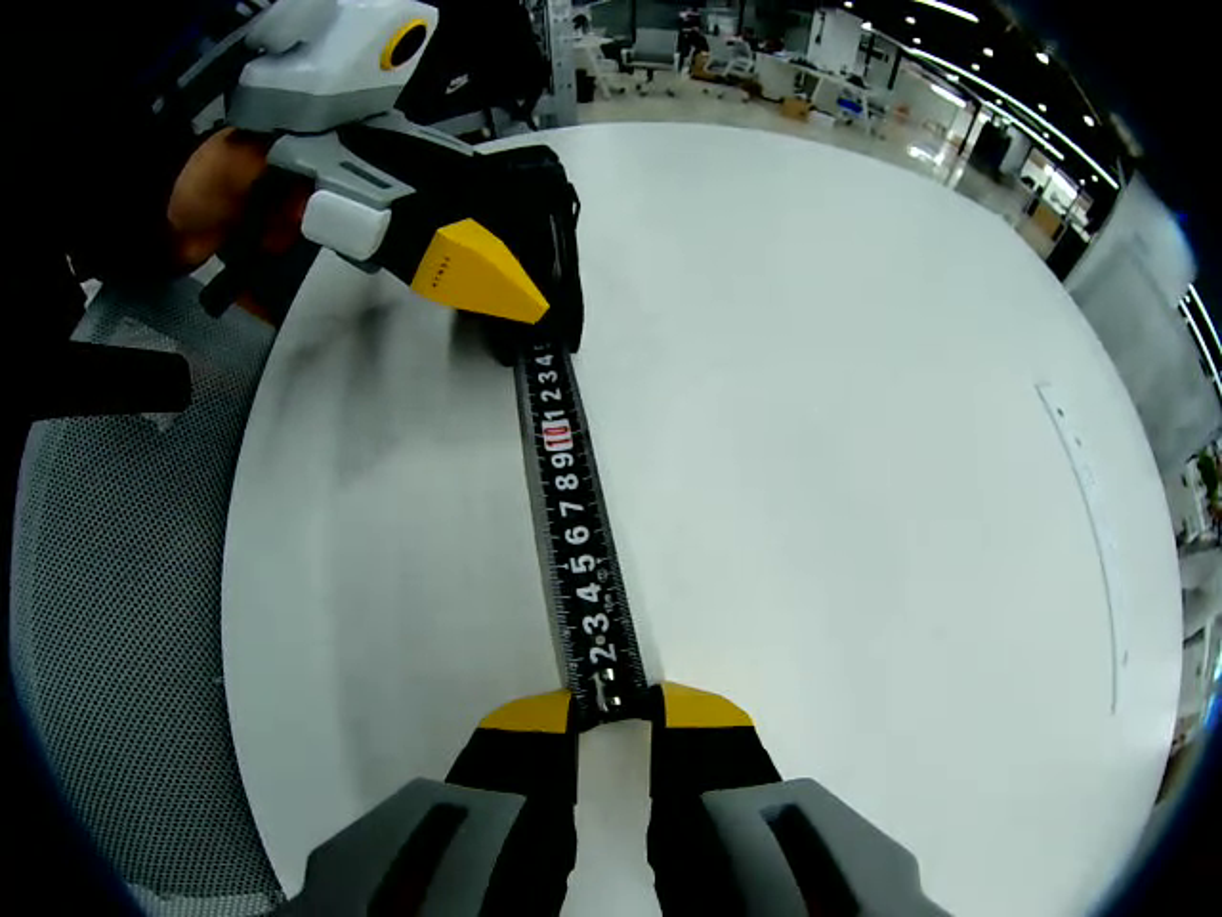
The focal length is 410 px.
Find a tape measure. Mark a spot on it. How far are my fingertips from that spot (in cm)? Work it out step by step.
Where the fingertips would meet: at (628, 673), depth ≈ 12.5 cm
Tape measure: at (587, 600), depth ≈ 11.8 cm
Ahead = object depth - fingertip depth = 11.8 - 12.5 = -0.7 cm
Right of the fingertips ≈ -1.3 cm
Down from the fingertips ≈ -2.8 cm
Straight-line distance = sqrt(ahead^2 + right^2 + down^2) = sqrt((-0.7)^2 + (-1.3)^2 + (-2.8)^2) = 3.2 cm
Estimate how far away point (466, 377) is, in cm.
17.7
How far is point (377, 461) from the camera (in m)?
0.16
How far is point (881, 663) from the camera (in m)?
0.13
